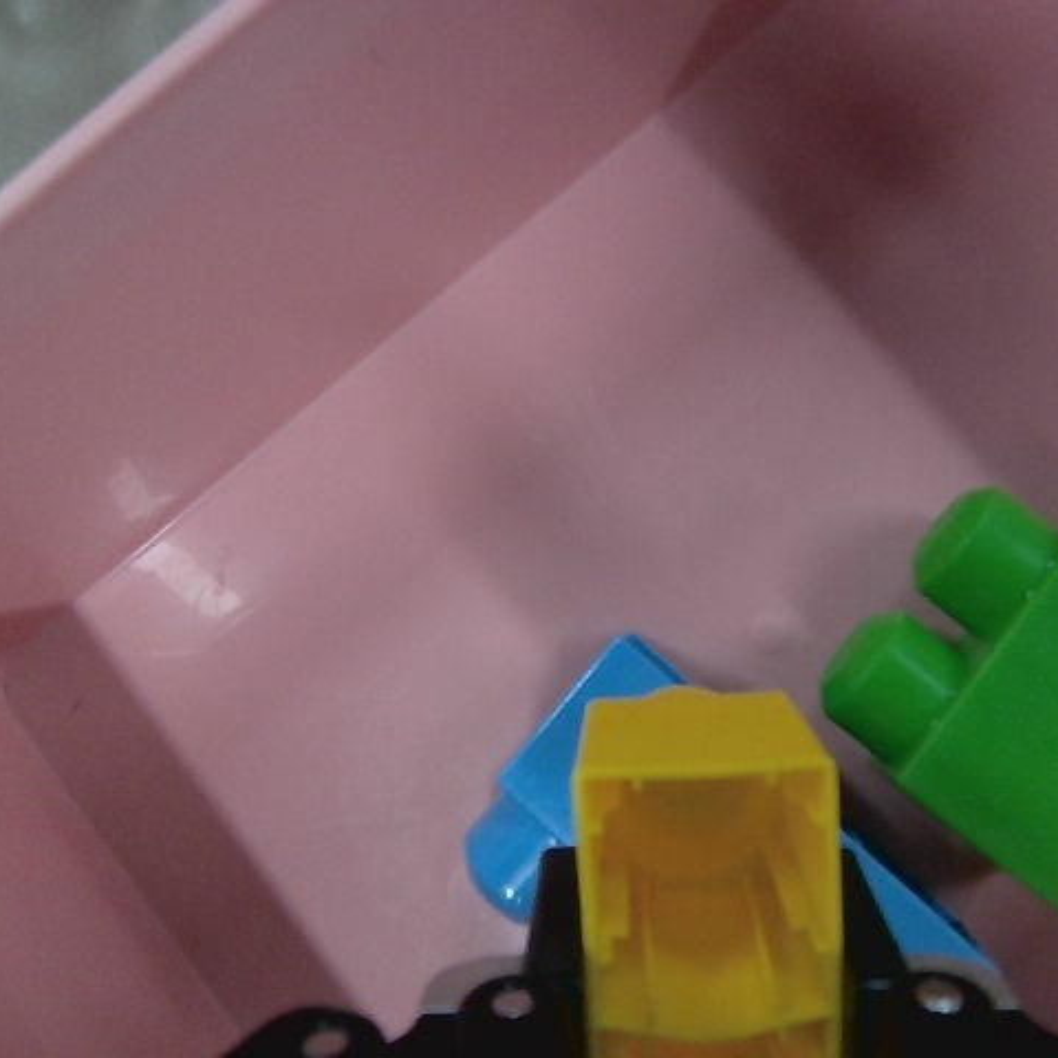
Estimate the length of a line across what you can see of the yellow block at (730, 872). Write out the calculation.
Real span ≈ 3.4 cm
Endpoints: (580, 872), (838, 872)
Apparent span = 838 − 580 = 258 px
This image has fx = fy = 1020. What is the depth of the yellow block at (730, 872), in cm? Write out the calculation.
Distance from the camera = focal length × real span / apparent span = 1020 × 3.4 / 258 = 13.4 cm
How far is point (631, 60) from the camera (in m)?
0.230
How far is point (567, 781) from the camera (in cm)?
20.5
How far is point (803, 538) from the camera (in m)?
0.238
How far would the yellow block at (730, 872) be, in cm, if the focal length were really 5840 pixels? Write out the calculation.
Distance from the camera = focal length × real span / apparent span = 5840 × 3.4 / 258 = 77.0 cm
